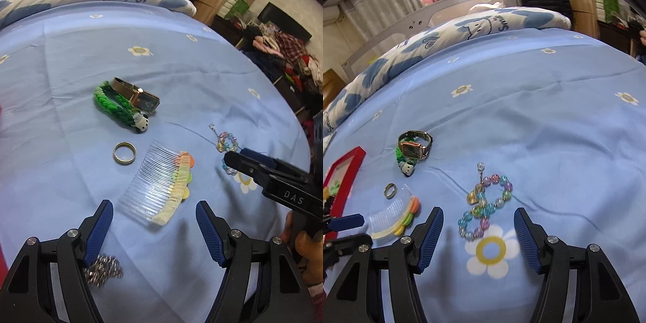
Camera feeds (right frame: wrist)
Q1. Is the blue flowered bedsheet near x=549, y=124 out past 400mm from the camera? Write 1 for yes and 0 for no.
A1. 0

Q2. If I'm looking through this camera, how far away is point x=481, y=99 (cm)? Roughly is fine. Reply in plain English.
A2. The camera sees point x=481, y=99 at a depth of 25cm.

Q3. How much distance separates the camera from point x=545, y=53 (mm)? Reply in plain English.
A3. The distance between the lens and point x=545, y=53 is 338mm.

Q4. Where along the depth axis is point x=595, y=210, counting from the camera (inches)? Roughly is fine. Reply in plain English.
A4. In this image, the depth of point x=595, y=210 is roughly 4in.

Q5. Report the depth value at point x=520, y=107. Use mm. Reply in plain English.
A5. Along the camera's viewing axis, point x=520, y=107 is 211mm out.

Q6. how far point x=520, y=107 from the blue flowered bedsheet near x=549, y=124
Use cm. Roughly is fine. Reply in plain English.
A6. The segment joining point x=520, y=107 and the blue flowered bedsheet near x=549, y=124 has a length of 6cm.

